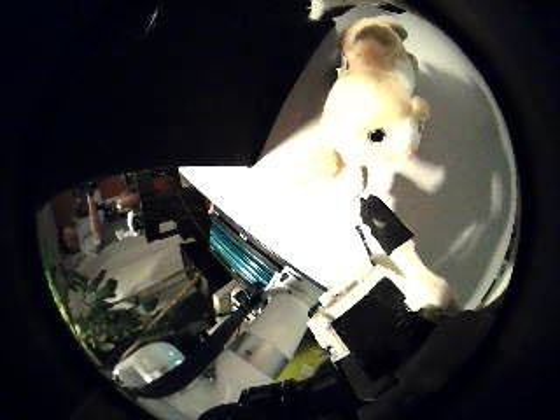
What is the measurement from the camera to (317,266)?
16.7 centimetres

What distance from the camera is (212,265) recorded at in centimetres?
120.2

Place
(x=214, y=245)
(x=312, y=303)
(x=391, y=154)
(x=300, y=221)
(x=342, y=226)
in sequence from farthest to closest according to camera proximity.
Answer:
1. (x=214, y=245)
2. (x=312, y=303)
3. (x=300, y=221)
4. (x=342, y=226)
5. (x=391, y=154)

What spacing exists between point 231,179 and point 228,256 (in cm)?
24.7

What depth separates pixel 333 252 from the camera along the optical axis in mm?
153

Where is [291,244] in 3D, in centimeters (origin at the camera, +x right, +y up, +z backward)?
(2.0, -5.2, -18.1)

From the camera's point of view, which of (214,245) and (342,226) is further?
(214,245)

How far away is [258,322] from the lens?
18.2cm

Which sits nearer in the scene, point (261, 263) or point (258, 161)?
point (258, 161)

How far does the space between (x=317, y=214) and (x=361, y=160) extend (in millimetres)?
84

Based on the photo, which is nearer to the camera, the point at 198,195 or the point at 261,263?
the point at 261,263

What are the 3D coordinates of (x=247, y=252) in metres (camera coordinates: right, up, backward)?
(-0.072, -0.111, -0.306)

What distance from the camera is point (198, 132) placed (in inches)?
3.48

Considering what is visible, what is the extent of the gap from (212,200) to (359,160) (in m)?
0.257

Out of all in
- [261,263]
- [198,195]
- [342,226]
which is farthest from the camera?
[198,195]

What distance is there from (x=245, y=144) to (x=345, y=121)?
0.361ft

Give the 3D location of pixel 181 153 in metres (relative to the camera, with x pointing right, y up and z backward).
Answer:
(-0.078, 0.044, -0.088)

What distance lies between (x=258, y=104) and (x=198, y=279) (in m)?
1.582

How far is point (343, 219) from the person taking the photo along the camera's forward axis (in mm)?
139

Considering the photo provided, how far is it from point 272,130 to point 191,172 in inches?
9.18

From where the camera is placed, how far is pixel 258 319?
0.191 metres

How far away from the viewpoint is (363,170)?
0.118 metres

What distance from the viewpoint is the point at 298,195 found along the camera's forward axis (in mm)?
160
